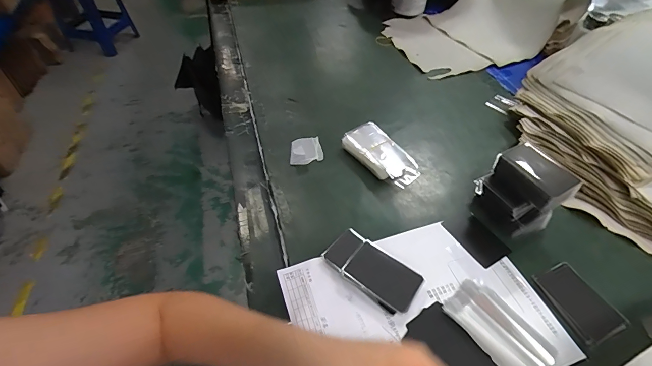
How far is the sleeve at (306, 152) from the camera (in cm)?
58.4
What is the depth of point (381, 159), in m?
0.549
